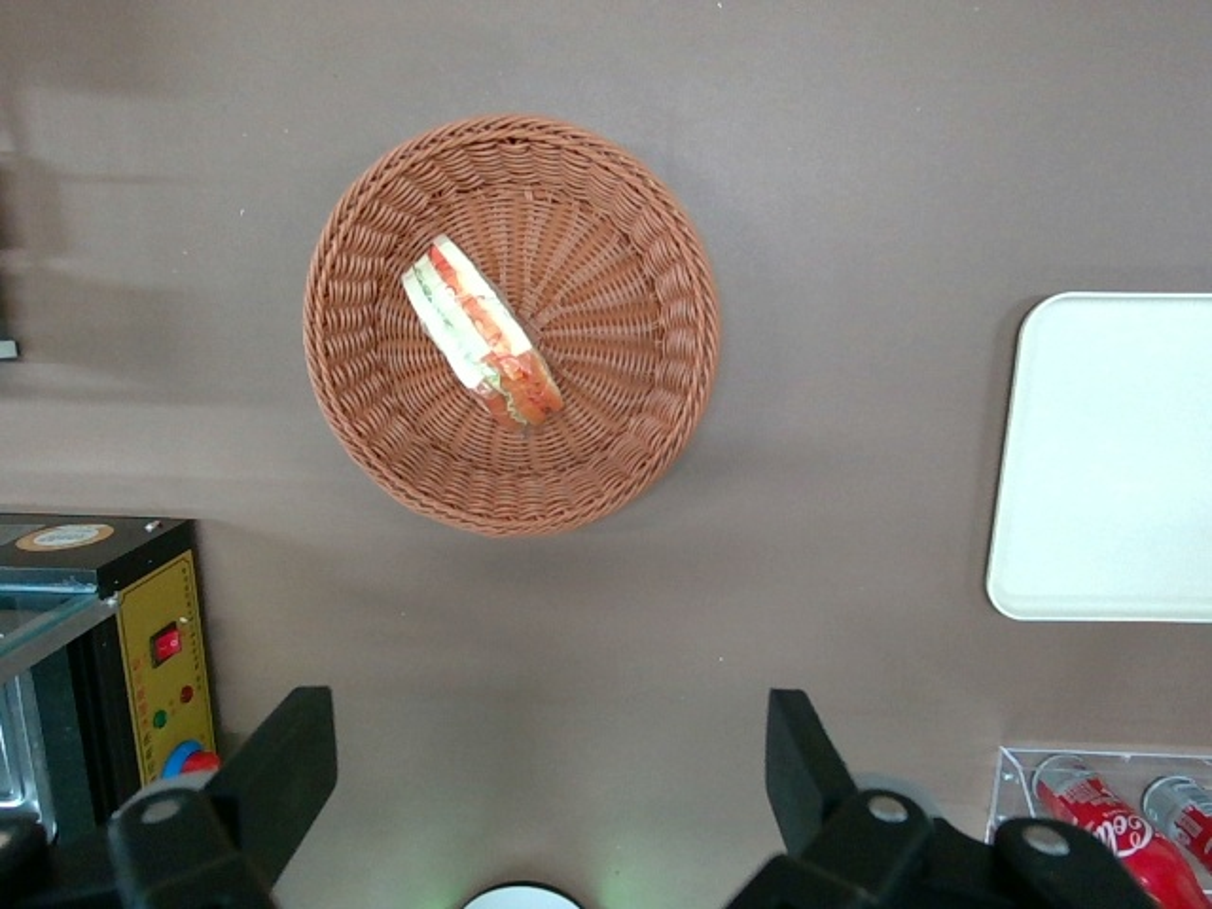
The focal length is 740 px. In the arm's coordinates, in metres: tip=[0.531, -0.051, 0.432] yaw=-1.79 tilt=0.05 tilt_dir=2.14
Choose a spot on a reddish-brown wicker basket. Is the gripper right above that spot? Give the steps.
Reddish-brown wicker basket: pixel (627, 379)
Where the gripper would land: (613, 421)
Gap right in the image ≈ 0.011 m
Gap up in the image ≈ 0.032 m
Image right, in the arm's axes = (cos(yaw), sin(yaw)) = (cos(-1.79), sin(-1.79)) = (-0.217, -0.976)
Image up, in the arm's axes = (-sin(yaw), cos(yaw)) = (0.976, -0.217)
Move = gap right * image right + gap up * image up = 0.011 * (-0.217, -0.976) + 0.032 * (0.976, -0.217) = (0.029, -0.018) m
Target = tip + move = (0.531, -0.051) + (0.029, -0.018) = (0.560, -0.069) m
Length of the move = sqrt(0.029^2 + (-0.018)^2) = 0.034 m
Lined up (within 0.02 m)? 0.034 >= 0.02, so no
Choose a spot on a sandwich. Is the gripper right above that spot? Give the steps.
Sandwich: pixel (481, 332)
Where the gripper would land: (613, 421)
Gap right in the image ≈ -0.079 m
Gap up in the image ≈ 0.071 m
Image right, in the arm's axes = (cos(yaw), sin(yaw)) = (cos(-1.79), sin(-1.79)) = (-0.217, -0.976)
Image up, in the arm's axes = (-sin(yaw), cos(yaw)) = (0.976, -0.217)
Move = gap right * image right + gap up * image up = -0.079 * (-0.217, -0.976) + 0.071 * (0.976, -0.217) = (0.086, 0.062) m
Target = tip + move = (0.531, -0.051) + (0.086, 0.062) = (0.617, 0.011) m
Length of the move = sqrt(0.086^2 + 0.062^2) = 0.106 m
Lined up (within 0.02 m)? 0.106 >= 0.02, so no
